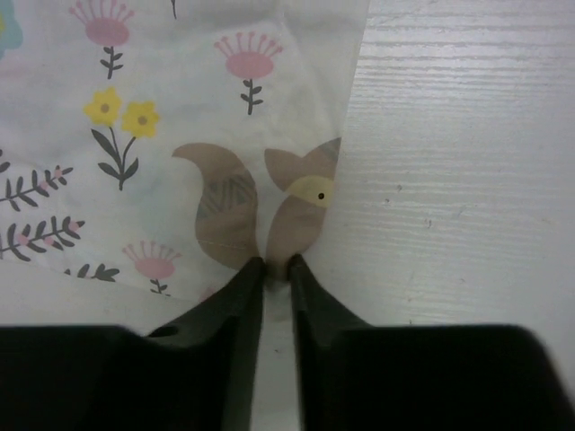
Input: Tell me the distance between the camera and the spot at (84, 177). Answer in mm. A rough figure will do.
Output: 146 millimeters
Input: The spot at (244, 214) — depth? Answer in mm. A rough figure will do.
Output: 142 millimeters
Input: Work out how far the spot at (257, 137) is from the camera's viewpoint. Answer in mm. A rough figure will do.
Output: 134 millimeters
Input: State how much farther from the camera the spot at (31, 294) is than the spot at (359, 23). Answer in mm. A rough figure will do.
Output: 40 millimeters
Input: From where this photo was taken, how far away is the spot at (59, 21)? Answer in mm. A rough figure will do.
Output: 133 millimeters
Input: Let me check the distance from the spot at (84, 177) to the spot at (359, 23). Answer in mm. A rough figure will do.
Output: 123 millimeters
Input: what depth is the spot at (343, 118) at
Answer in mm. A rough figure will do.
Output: 132 millimeters
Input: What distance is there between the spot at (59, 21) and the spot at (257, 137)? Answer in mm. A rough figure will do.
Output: 87 millimeters
